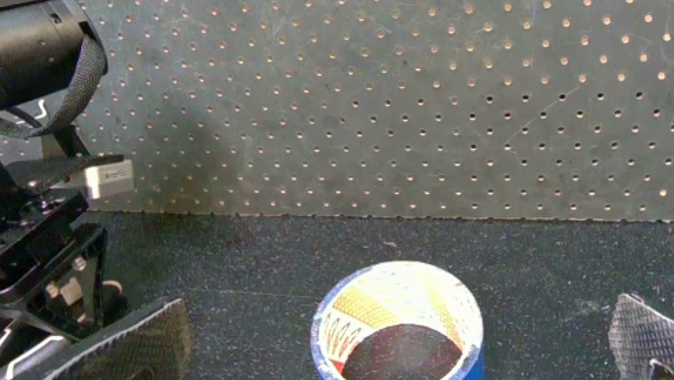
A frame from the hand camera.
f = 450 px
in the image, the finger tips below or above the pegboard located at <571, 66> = Below.
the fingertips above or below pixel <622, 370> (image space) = Above.
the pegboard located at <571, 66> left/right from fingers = Right by 111 millimetres.
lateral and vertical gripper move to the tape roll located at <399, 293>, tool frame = Left by 4 millimetres, then down by 123 millimetres.
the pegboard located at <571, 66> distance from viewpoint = 307 millimetres.
